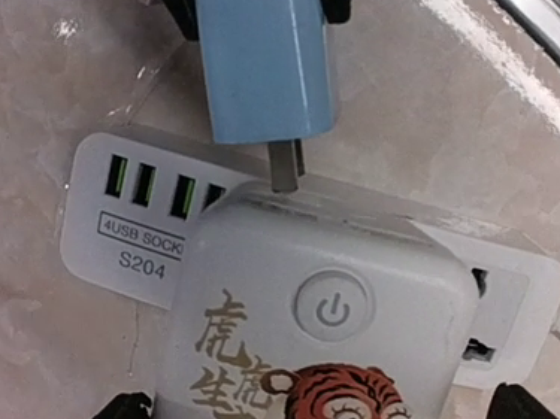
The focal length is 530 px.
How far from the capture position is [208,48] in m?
0.104

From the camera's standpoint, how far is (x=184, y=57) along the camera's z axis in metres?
0.174

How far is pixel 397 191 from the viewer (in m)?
0.177

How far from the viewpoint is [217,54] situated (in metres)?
0.103

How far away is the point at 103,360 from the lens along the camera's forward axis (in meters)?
0.203

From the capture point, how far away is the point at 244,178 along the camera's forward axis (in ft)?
0.550

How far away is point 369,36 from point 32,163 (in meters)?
0.133

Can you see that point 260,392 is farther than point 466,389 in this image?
No

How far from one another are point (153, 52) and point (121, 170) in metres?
0.042

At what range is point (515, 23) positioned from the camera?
160mm

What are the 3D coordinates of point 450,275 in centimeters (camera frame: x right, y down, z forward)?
(3.1, 1.2, 9.3)

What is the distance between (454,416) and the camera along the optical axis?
194 millimetres

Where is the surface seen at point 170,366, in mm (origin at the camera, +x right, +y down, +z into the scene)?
(-21, 30, 97)

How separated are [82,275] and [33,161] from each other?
0.154 ft

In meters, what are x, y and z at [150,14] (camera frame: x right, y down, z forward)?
(-0.046, -0.067, 0.172)

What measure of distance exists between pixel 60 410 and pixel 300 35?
0.197m

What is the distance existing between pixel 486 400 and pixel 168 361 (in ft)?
0.482

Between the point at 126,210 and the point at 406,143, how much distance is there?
0.327 ft

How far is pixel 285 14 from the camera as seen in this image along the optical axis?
9.8cm

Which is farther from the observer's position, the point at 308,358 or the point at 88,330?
the point at 88,330

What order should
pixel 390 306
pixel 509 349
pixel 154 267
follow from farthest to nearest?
pixel 154 267 > pixel 509 349 > pixel 390 306

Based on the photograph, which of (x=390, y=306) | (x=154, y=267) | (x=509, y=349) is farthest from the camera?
(x=154, y=267)

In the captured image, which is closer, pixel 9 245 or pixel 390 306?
pixel 390 306
